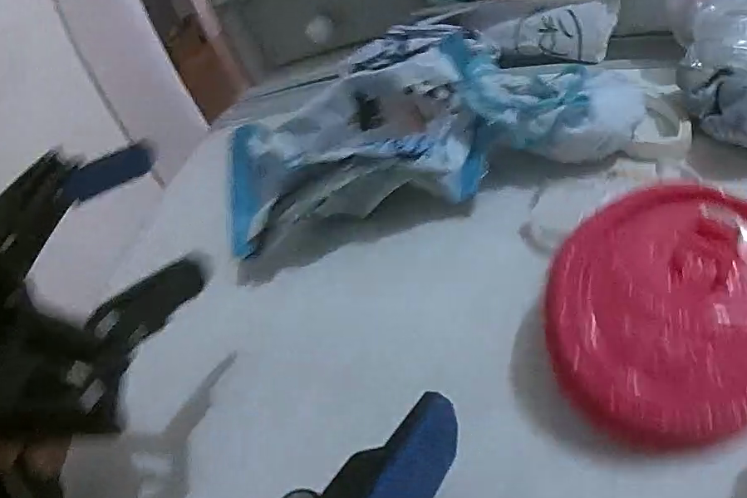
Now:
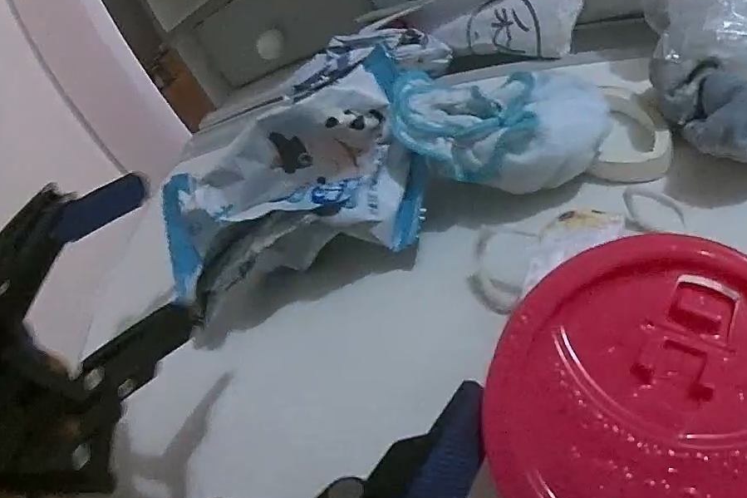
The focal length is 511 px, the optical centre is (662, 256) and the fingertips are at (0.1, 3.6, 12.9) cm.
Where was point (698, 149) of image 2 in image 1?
[713, 136]
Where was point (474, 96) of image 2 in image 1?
[535, 81]
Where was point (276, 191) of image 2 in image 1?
[350, 143]
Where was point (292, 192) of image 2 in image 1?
[367, 144]
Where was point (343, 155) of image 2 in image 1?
[414, 120]
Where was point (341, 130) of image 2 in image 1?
[417, 98]
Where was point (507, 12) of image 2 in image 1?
[553, 20]
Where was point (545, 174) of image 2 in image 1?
[592, 146]
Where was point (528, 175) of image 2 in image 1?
[578, 146]
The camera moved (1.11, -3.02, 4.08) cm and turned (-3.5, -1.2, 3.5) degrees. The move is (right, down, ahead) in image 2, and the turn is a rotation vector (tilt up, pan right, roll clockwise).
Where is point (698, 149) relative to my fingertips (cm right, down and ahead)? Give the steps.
In image 1: (713, 136)
Lens distortion: small
Without the rotation = (713, 136) rotated by (3.5, 1.2, -3.5) degrees = (716, 99)
Shift in y = 99 - 149 = -50 px
Pixels from centre = 99 - 256 = -157 px
Depth = (focal length * move down - pixels from centre * move ahead) / shift = (511 * (-3.02) - (-157) * 4.08) / (-50) = (-1543.22 - (-640.56)) / (-50) = -902.66 / (-50) = 18.1 cm
Right of the camera = (x - centre x) * depth / focal length = (698 - 662) * 18.1 / 511 = 1.3 cm
Down from the camera = (y - centre y) * depth / focal length = (149 - 256) * 18.1 / 511 = -3.8 cm
Offset = (right, down, depth) - fingertips = (1.3, -3.8, 18.1) - (0.1, 3.6, 12.9) = (1.2, -7.4, 5.2) cm
Would closing now pinch that exact spot? no
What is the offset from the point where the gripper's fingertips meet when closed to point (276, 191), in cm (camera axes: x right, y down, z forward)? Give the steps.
In image 1: (350, 143)
Lens distortion: too large to triangulate
Estimated depth ≈ 16.3 cm
Right of the camera ≈ -15.8 cm
Down from the camera ≈ -2.7 cm
Offset = (right, down, depth) - fingertips = (-15.8, -2.7, 16.3) - (0.1, 3.6, 12.9) = (-15.9, -6.3, 3.4) cm
Would closing now pinch that exact spot? no
